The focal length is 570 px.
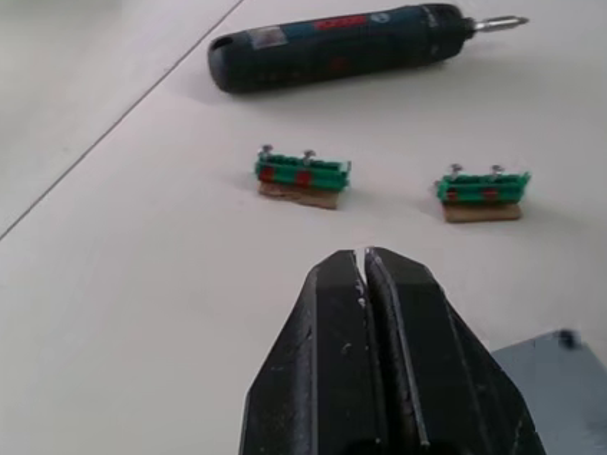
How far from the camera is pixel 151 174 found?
30.0 centimetres

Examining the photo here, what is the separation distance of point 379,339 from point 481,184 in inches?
9.26

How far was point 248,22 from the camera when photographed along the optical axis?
0.39 m

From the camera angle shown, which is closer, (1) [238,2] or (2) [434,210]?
(2) [434,210]

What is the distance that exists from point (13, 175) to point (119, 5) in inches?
6.82

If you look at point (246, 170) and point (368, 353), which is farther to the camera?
point (246, 170)

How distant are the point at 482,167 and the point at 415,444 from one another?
11.38 inches

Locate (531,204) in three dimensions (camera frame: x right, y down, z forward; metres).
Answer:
(0.125, -0.013, 0.309)

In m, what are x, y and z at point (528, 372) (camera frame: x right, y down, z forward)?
(0.071, 0.046, 0.178)

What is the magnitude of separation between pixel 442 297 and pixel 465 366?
0.039 feet

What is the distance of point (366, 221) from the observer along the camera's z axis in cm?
29.2

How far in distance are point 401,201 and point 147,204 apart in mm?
133

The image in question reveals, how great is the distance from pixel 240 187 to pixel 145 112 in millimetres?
82

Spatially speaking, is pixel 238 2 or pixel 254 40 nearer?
pixel 254 40

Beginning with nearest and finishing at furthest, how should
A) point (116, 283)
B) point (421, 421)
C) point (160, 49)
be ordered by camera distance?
point (421, 421) < point (116, 283) < point (160, 49)

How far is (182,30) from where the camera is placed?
391mm

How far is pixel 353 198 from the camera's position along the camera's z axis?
0.991 feet

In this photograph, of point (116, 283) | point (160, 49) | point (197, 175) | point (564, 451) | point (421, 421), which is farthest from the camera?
point (160, 49)

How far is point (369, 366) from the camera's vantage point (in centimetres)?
6.5

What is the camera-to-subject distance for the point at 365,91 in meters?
0.37

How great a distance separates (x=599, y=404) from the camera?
0.17 meters

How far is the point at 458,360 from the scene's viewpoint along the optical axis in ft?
0.22

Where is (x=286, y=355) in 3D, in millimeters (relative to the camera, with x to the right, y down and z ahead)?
(-2, 16, 69)
